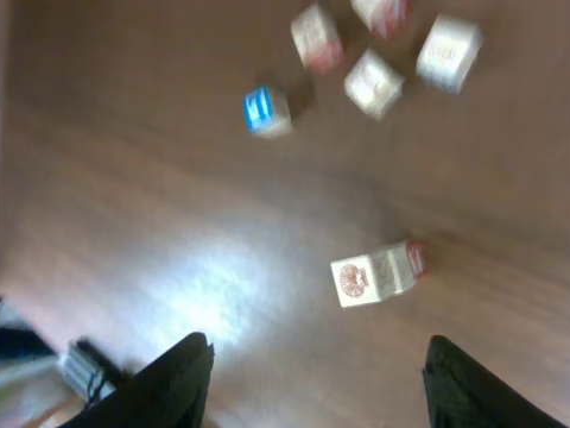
Which of the point at x=378, y=401 and the point at x=67, y=189 is at the greater distance from the camera? point at x=67, y=189
Verify: the point at x=146, y=164 has smaller depth from the camera than the point at x=418, y=197. Answer yes or no. No
How much distance separates the camera from the point at x=146, y=304 in centimeters? 53.9
Calculate the distance from the point at x=264, y=62 to the point at x=67, y=189. Give it in centimeters. 46.3
What's the camera depth reading for the point at x=264, y=62 in centimeters? 38.1
